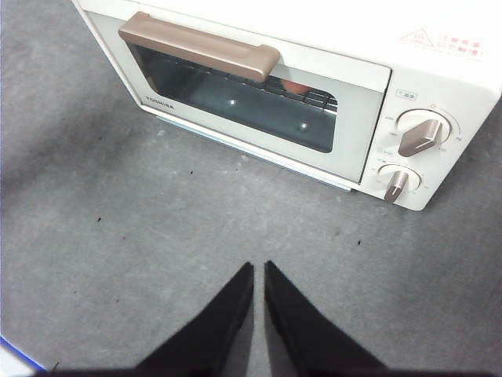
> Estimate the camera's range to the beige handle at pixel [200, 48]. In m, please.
0.268 m from the camera.
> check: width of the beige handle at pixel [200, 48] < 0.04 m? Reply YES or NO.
YES.
